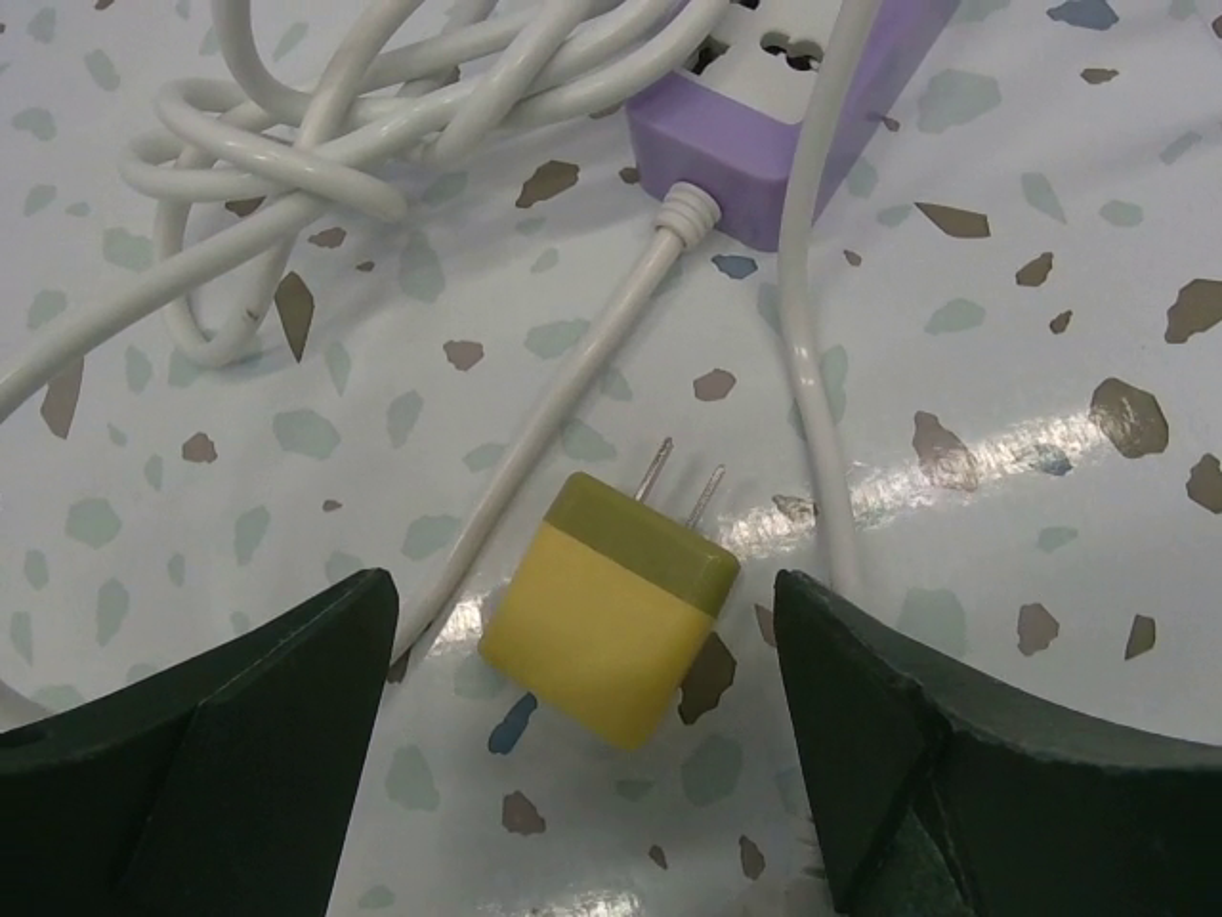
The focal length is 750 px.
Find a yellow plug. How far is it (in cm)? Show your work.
Position in the image: (608, 608)
Endpoints: (534, 535), (711, 629)
Span in pixels = sqrt((711 - 534)**2 + (629 - 535)**2) = 200 px
True span ~ 4.1 cm
Depth = focal length * true span / span in pixels = 750 * 4.1 / 200 = 15.4 cm
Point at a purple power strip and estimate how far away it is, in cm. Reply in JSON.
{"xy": [736, 153], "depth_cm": 16.1}
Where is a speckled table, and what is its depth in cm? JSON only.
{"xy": [1070, 287], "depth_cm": 17.2}
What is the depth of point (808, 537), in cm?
17.0
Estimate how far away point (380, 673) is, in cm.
13.8
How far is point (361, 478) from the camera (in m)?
0.19
